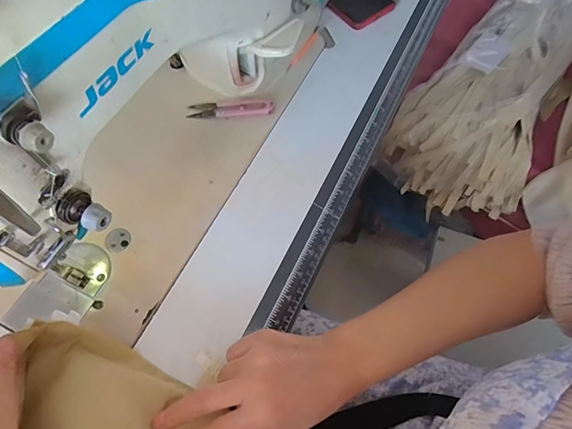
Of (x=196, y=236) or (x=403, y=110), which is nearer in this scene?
(x=196, y=236)

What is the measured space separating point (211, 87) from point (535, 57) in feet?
1.94

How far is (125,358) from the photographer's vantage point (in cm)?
33.2

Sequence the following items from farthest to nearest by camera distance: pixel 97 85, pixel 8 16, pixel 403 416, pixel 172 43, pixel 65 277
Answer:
1. pixel 403 416
2. pixel 65 277
3. pixel 172 43
4. pixel 97 85
5. pixel 8 16

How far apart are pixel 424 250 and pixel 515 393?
906 millimetres

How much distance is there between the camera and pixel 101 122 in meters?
0.27

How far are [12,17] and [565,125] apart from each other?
2.446ft

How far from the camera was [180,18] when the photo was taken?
11.22 inches

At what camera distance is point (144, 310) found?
359 millimetres

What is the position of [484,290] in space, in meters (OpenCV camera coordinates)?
(0.163, 0.062, 0.321)

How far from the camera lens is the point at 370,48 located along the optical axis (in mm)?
508

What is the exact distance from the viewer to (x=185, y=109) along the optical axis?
1.505 feet

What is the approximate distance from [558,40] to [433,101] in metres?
0.26

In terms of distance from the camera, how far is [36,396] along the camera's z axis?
30.3 centimetres

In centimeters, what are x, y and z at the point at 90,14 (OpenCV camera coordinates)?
(-11.3, -11.5, 22.7)

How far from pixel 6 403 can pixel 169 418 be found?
0.11 meters

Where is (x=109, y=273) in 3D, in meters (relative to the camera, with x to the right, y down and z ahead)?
(-0.169, 0.056, 0.376)

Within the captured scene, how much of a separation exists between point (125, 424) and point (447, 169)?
610 millimetres

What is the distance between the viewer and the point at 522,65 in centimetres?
69.3

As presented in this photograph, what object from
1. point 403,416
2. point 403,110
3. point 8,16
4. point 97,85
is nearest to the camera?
point 8,16

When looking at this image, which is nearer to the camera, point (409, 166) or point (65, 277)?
point (65, 277)

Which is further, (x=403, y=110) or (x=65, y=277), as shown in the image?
(x=403, y=110)

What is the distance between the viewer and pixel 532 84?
2.164ft
